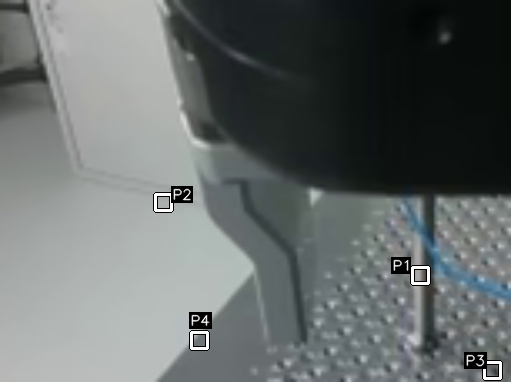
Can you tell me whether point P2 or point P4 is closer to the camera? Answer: point P4
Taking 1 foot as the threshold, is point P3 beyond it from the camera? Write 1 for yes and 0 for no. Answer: 1
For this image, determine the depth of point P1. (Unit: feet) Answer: 1.8 feet
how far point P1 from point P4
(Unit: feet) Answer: 0.5 feet
